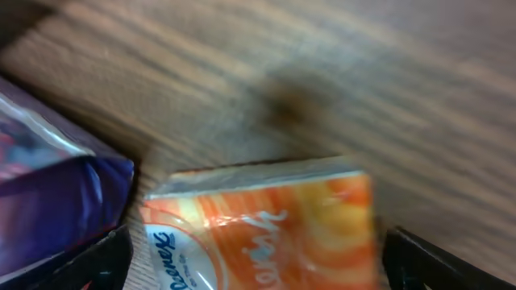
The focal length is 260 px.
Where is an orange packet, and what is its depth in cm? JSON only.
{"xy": [256, 226], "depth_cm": 8.3}
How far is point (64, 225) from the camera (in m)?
0.078
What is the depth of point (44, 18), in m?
0.112
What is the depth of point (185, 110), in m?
0.110
